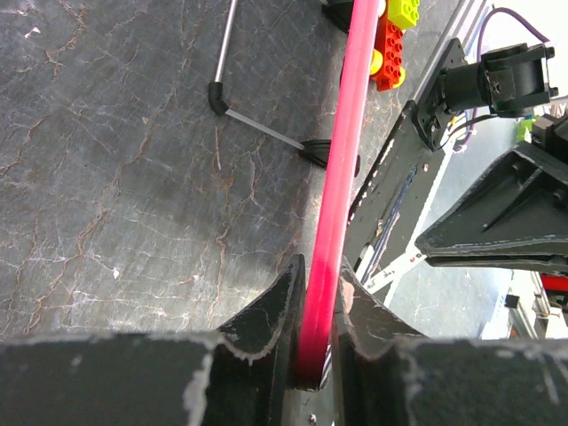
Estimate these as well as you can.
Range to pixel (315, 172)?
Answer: 38.9 centimetres
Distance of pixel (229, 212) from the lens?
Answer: 32.2 centimetres
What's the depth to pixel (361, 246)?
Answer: 43.7 centimetres
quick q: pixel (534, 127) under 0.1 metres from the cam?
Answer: nope
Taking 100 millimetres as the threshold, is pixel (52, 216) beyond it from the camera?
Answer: yep
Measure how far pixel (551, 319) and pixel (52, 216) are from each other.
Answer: 108.0 centimetres
